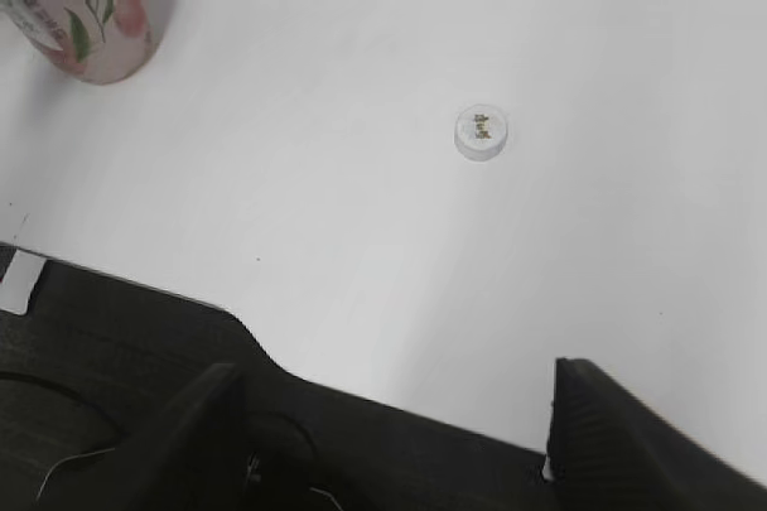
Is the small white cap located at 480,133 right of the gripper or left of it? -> right
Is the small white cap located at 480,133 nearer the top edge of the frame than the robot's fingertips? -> yes
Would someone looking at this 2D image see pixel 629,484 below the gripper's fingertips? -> yes
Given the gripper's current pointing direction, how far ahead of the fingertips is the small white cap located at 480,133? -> 9.8 inches
